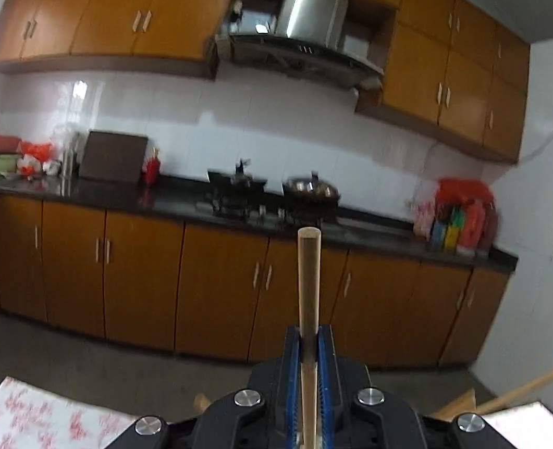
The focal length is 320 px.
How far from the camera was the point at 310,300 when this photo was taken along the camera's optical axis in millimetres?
106

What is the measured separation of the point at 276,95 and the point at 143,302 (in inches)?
54.14

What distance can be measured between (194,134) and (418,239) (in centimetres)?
155.1

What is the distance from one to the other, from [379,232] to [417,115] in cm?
73.8

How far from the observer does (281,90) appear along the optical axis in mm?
1844

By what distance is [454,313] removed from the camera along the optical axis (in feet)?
5.346

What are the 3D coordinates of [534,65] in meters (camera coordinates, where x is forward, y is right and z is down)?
(1.532, 1.781, -1.213)

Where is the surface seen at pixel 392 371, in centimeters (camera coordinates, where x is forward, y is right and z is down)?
(171.9, 69.9, 88.9)

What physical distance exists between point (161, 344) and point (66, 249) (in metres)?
0.667

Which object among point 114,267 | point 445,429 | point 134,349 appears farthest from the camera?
point 134,349

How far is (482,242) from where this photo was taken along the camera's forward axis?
5.895 feet

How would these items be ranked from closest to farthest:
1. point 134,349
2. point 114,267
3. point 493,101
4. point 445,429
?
point 445,429, point 114,267, point 134,349, point 493,101

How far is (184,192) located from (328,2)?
1.340m

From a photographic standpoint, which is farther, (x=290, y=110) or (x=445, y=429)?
(x=290, y=110)

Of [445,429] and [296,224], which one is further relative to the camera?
[296,224]

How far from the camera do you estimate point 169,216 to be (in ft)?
4.417

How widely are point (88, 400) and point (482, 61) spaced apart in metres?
2.807

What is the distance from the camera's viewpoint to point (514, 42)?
1537 mm

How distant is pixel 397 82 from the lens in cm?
153.6

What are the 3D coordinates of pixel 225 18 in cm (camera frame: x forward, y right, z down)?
(143.7, -29.5, -109.3)

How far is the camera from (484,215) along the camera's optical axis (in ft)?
5.659

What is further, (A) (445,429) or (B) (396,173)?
(B) (396,173)

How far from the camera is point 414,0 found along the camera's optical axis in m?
1.433
